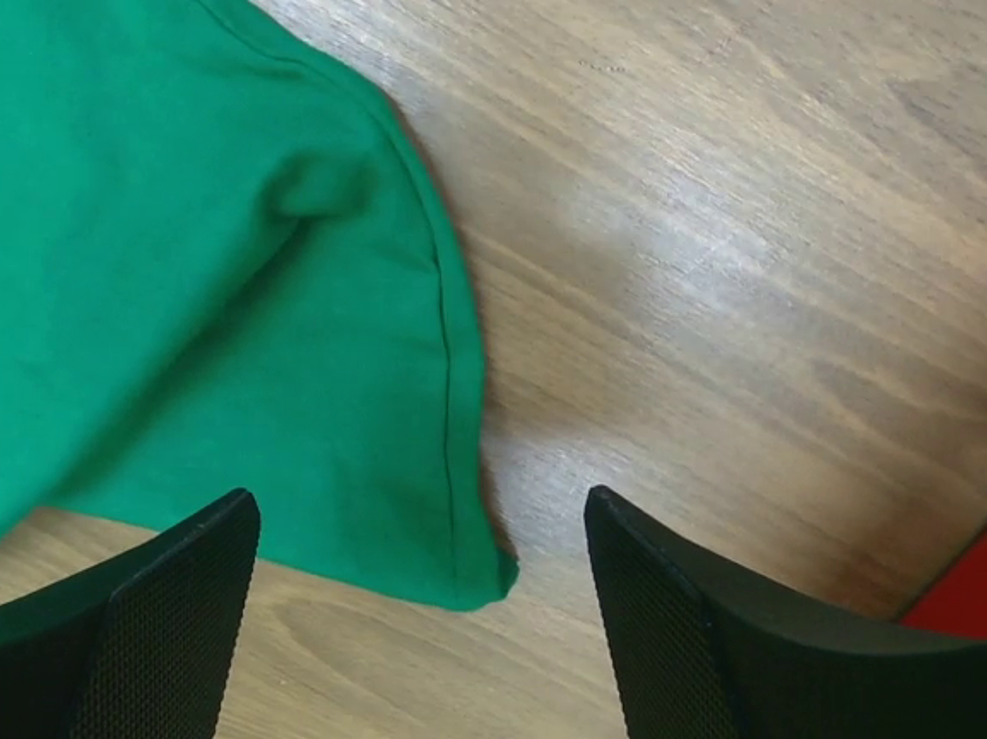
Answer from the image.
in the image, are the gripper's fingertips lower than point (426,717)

No.

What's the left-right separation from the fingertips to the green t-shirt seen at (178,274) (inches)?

Estimate: 2 inches to the left.

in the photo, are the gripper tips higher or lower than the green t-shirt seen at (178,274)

In the photo, the gripper tips appear lower than the green t-shirt seen at (178,274).

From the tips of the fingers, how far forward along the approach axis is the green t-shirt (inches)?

Around 2 inches to go.

